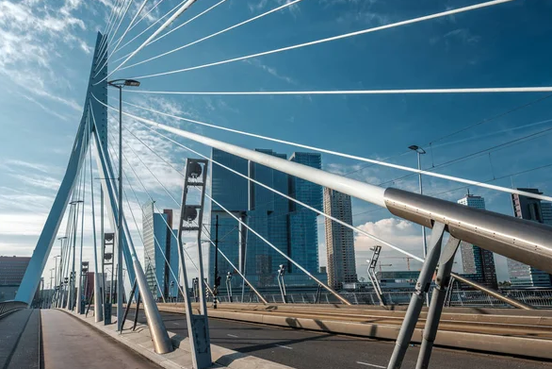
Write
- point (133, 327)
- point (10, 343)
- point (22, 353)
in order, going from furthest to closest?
point (133, 327) → point (10, 343) → point (22, 353)

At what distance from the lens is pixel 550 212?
135 feet

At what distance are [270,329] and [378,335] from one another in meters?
6.27

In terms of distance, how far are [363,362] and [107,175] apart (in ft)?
73.9

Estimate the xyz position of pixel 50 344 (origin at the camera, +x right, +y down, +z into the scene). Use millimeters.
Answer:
(-8535, 6058, 16301)

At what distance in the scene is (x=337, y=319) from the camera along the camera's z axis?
17.2 m

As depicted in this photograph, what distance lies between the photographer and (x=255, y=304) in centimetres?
3196

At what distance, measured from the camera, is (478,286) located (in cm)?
1569

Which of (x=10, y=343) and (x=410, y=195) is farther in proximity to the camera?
(x=10, y=343)

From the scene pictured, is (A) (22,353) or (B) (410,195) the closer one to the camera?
(B) (410,195)

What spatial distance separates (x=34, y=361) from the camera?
11.7 metres

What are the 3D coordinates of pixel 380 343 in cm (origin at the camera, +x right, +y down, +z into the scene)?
(322, 490, 1338)

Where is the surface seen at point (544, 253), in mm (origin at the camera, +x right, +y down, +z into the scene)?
(2115, 541, 3410)

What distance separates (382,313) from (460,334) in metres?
7.30

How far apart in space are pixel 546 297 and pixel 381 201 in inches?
781

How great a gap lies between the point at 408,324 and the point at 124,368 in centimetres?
882

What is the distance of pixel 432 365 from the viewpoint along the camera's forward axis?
31.0 feet

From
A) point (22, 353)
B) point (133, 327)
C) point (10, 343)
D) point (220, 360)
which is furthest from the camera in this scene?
point (133, 327)

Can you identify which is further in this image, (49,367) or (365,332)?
(365,332)

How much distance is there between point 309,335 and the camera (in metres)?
16.0

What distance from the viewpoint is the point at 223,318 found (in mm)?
26974

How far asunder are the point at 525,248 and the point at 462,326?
33.1 ft

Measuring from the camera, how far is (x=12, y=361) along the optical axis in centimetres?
1137
